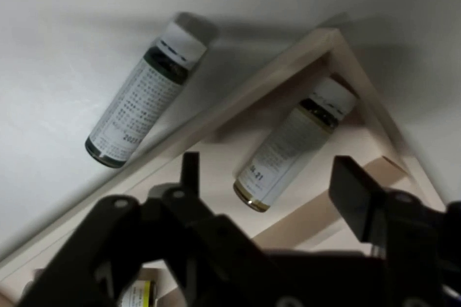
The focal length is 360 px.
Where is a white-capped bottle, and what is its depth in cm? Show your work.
Location: (290, 146)
Endpoints: (243, 201), (342, 86)
Size in pixels = √((342 − 243)² + (201 − 86)²) = 152 px
Actual size ≈ 7.8 cm
Distance = focal length × actual size / size in pixels = 360 × 7.8 / 152 = 18.5 cm
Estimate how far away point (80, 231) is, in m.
0.101
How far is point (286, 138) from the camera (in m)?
0.185
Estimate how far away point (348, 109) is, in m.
0.179
